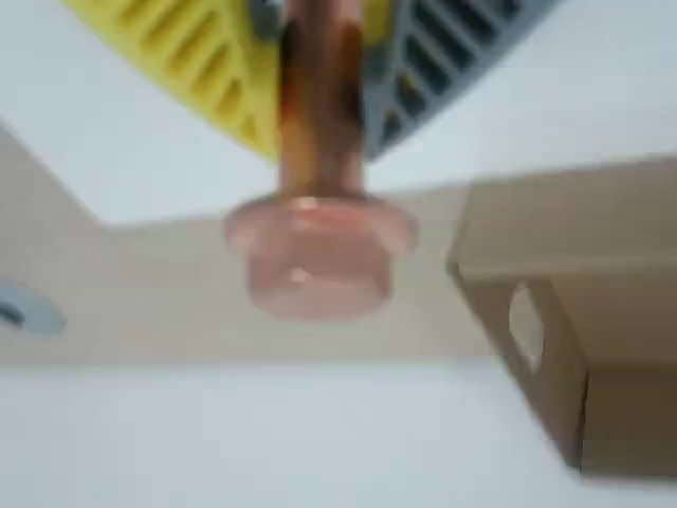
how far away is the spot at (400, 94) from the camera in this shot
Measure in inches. 3.1 in
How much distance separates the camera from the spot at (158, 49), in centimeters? 6.9 cm
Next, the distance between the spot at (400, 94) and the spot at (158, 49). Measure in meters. 0.037 m
